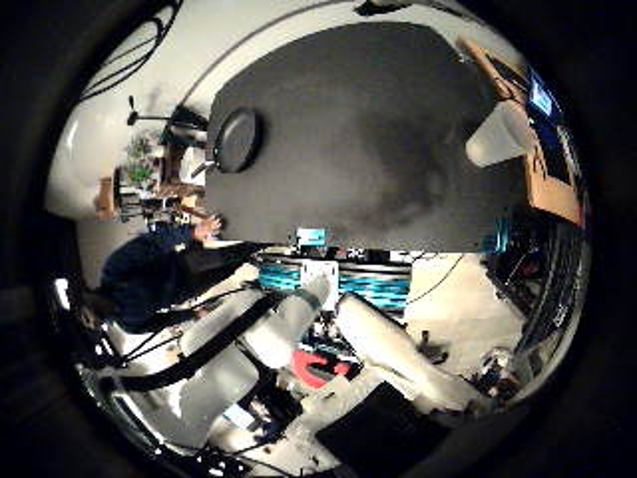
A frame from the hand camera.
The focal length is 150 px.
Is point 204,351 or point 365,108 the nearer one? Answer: point 204,351
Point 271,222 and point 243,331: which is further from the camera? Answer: point 271,222
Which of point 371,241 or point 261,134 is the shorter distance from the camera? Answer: point 371,241
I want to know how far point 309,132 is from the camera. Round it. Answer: 38 cm
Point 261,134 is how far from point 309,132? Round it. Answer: 20 cm
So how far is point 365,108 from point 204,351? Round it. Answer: 61 cm
